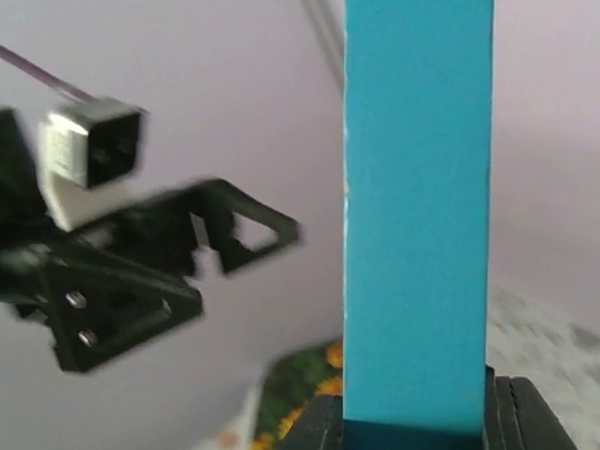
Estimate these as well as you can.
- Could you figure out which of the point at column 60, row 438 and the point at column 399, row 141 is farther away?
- the point at column 60, row 438
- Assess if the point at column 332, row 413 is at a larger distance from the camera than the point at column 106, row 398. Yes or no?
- no
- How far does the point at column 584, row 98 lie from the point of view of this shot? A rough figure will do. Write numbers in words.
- four hundred seventy-one millimetres
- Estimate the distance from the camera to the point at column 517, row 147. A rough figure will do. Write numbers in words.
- five hundred ninety-eight millimetres
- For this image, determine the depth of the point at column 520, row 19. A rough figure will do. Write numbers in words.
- four hundred ninety-three millimetres
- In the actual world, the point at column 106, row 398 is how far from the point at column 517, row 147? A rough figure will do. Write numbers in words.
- six hundred thirty-one millimetres
